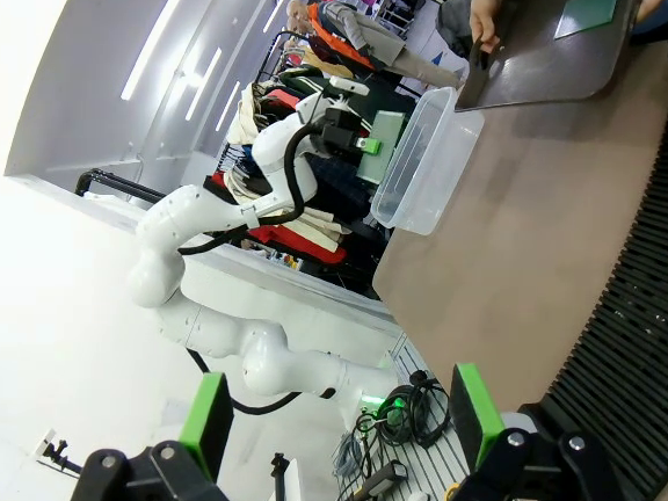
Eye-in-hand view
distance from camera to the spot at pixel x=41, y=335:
192 centimetres
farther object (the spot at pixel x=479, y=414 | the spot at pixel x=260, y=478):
The spot at pixel x=260, y=478
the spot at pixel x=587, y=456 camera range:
10 centimetres
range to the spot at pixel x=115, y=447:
214 centimetres
